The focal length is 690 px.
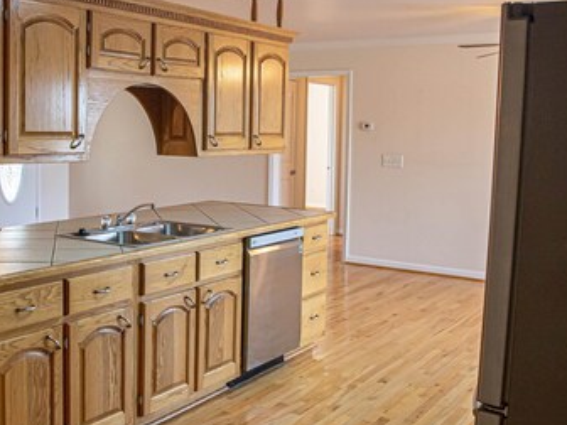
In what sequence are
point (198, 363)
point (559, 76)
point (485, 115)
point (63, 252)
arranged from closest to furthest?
point (559, 76)
point (63, 252)
point (198, 363)
point (485, 115)

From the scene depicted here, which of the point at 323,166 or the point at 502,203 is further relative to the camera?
the point at 323,166

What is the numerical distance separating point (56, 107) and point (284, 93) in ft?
6.95

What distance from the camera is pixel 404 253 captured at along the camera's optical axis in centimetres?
744

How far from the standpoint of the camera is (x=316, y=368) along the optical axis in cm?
448

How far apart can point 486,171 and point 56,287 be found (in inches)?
200

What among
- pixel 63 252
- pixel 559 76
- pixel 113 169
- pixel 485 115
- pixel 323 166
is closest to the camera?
pixel 559 76

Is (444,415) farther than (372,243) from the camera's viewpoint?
No

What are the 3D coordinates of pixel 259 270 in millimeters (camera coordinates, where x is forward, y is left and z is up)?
(4067, 151, -337)

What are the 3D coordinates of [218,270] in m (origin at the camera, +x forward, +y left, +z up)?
(3.76, 0.36, -0.31)

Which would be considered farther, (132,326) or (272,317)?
(272,317)

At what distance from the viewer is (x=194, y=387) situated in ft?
12.0

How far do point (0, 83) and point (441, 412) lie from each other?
9.25 feet

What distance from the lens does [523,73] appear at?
1366 millimetres

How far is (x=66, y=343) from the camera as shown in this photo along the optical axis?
9.31 ft

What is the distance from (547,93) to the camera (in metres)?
1.35

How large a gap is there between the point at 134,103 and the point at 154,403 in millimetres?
5563

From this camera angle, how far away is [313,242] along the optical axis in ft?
15.3

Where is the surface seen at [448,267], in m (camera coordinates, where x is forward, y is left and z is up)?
(7.23, -1.61, -0.53)

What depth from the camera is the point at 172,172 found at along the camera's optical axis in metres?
8.16

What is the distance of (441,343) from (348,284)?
1751 mm

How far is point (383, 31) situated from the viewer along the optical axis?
21.8 ft

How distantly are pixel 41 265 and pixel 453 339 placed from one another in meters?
3.37
